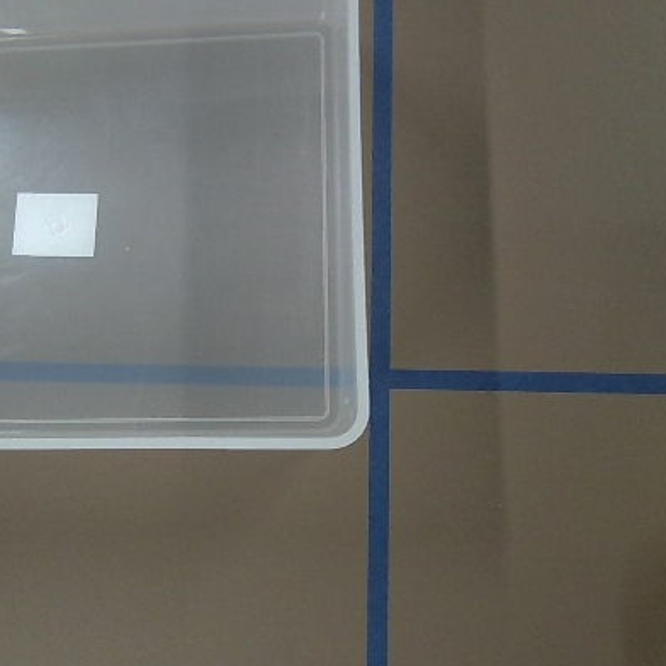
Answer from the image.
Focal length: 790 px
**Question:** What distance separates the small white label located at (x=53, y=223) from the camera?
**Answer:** About 42 cm

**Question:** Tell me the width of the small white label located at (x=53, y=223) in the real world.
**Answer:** About 4 cm

